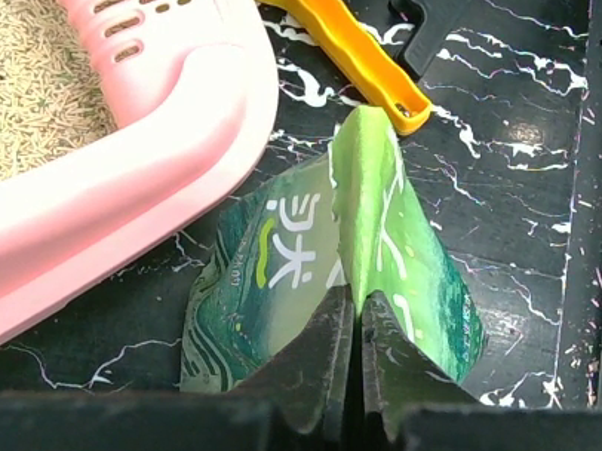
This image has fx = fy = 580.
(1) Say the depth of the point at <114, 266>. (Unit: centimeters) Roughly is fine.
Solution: 24 cm.
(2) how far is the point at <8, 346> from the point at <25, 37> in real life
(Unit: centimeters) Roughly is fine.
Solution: 16 cm.
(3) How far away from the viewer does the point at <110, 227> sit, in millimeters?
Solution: 237 mm.
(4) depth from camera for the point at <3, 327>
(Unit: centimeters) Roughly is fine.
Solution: 23 cm.
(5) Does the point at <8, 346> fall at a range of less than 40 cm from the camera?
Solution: Yes.
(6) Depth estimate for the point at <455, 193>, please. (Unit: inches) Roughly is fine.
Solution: 14 in.
